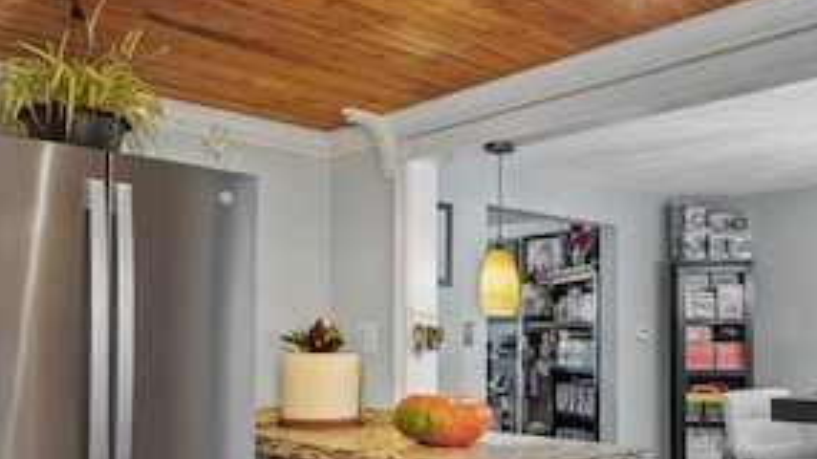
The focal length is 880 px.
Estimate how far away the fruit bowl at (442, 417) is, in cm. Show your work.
Edges: (393, 420), (492, 420)
Actual size ≈ 34.4 cm
Size in pixels = 492 − 393 = 99 px
Distance from the camera = focal length × actual size ÷ size in pixels = 880 × 34.4 ÷ 99 = 305.8 cm
